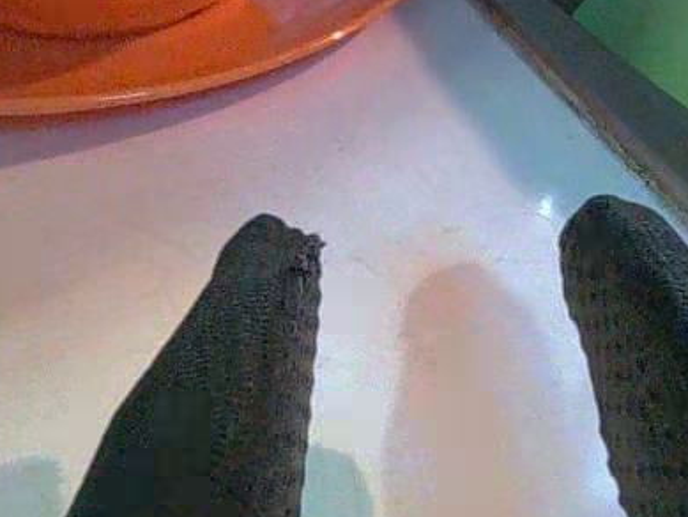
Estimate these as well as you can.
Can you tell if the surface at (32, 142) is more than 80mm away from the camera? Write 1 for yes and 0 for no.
1
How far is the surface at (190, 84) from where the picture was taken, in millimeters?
184mm
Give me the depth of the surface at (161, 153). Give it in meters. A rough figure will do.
0.19m
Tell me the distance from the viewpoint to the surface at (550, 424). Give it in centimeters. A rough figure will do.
13cm
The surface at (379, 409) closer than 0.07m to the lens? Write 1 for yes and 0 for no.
0
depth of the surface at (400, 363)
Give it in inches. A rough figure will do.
5in
